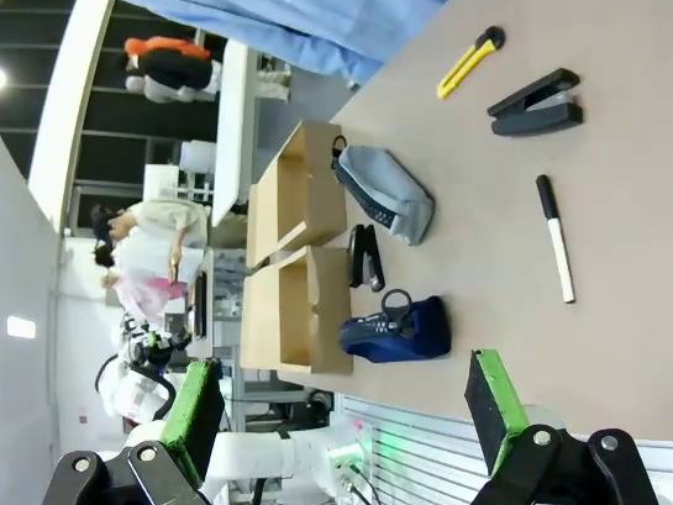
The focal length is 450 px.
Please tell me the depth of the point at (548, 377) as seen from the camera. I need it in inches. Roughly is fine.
~17 inches
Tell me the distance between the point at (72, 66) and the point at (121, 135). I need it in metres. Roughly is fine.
~1.34 metres
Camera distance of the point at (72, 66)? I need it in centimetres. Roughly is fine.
~520 centimetres
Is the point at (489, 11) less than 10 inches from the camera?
no
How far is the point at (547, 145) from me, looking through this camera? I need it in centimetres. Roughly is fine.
~45 centimetres
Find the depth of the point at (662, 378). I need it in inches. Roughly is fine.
~12 inches
